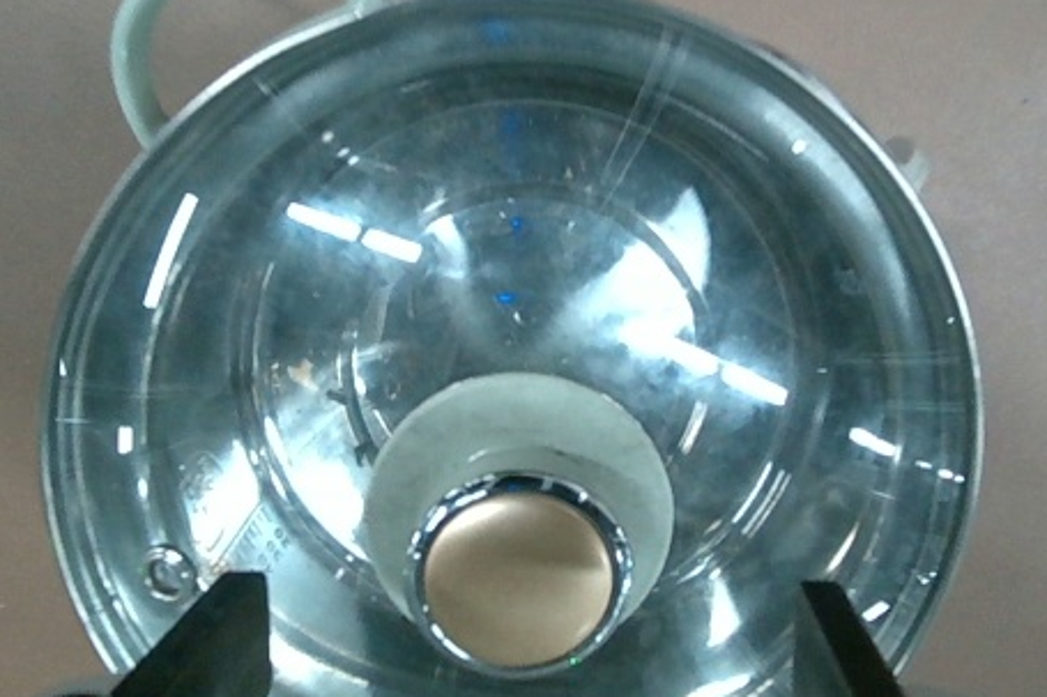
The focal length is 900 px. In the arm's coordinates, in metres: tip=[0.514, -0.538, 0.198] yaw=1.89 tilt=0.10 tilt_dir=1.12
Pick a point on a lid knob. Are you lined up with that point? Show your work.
Lid knob: at (518, 573)
Spot straight below the gripper: (533, 606)
Gap right in the picture: about -0.003 m
Gap up in the picture: about 0.006 m
Picture right, in the arm's axes = (cos(yaw), sin(yaw)) = (cos(1.89), sin(1.89)) = (-0.314, 0.949)
Picture up, in the arm's axes = (-sin(yaw), cos(yaw)) = (-0.949, -0.314)
Move = gap right * picture right + gap up * picture up = -0.003 * (-0.314, 0.949) + 0.006 * (-0.949, -0.314) = (-0.005, -0.005) m
Target = tip + move = (0.514, -0.538) + (-0.005, -0.005) = (0.509, -0.543) m
Length of the move = sqrt((-0.005)^2 + (-0.005)^2) = 0.007 m
Lined up (within 0.02 m)? 0.007 < 0.02, so yes
